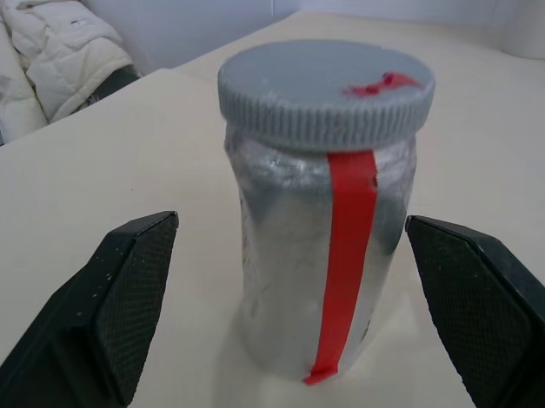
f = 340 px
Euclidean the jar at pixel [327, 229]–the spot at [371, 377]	8.0 centimetres
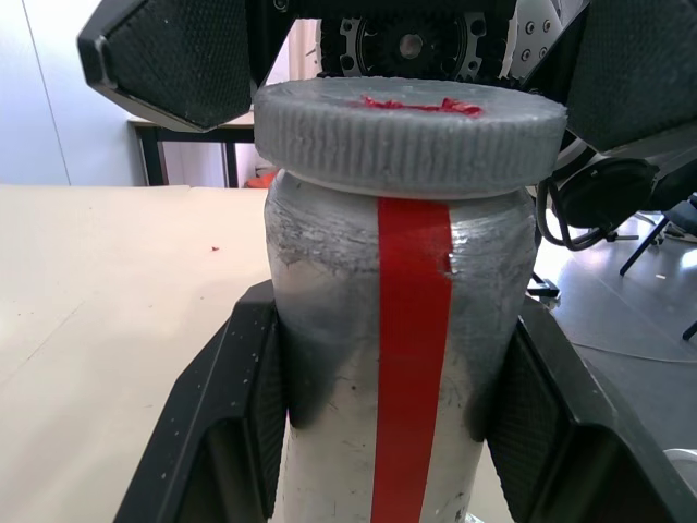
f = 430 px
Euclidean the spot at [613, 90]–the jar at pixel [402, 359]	5.8 centimetres
